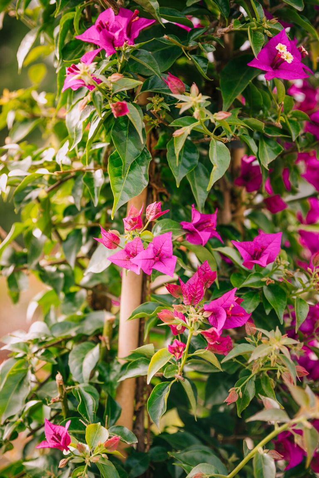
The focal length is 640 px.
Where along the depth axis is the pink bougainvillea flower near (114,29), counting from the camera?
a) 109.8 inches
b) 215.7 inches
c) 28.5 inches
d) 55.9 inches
c
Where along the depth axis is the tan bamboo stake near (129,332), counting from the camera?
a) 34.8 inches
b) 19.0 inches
a
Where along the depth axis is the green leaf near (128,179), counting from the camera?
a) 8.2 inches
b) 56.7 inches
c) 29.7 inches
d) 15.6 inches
c
